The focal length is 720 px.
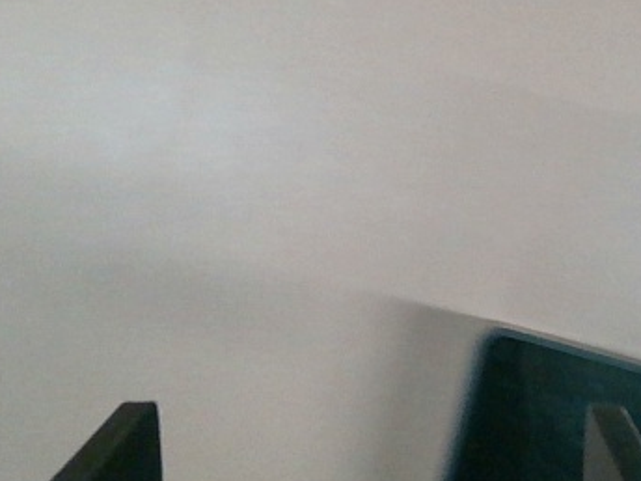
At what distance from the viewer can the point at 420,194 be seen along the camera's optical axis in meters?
0.476

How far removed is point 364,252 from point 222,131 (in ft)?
0.423

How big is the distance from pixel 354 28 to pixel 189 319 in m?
0.228

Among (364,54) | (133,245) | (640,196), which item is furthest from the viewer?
(133,245)

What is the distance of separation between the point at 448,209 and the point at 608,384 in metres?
0.151

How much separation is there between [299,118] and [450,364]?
0.192 m

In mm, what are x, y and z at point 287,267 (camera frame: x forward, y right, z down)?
(497, -20, 17)

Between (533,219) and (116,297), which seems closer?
(533,219)

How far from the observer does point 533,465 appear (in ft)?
1.513

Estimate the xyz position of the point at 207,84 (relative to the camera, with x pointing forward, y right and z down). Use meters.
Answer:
(0.507, -0.077, -0.108)

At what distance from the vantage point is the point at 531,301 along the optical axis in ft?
1.512

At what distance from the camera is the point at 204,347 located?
511 mm

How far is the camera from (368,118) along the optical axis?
483mm

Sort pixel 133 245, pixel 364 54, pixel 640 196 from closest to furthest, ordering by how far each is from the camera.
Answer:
pixel 640 196 < pixel 364 54 < pixel 133 245

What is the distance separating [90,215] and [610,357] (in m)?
0.364

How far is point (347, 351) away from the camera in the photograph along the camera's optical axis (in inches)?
19.25

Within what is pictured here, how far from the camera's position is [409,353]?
1.574ft

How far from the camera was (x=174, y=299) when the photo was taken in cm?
51.6

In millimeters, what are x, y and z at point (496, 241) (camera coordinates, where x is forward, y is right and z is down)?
(465, 115, 1)

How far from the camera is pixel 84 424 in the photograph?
1.745 feet

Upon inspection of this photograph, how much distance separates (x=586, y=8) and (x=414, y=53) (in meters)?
0.118

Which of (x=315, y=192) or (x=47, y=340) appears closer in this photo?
(x=315, y=192)

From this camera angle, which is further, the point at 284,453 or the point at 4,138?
the point at 4,138
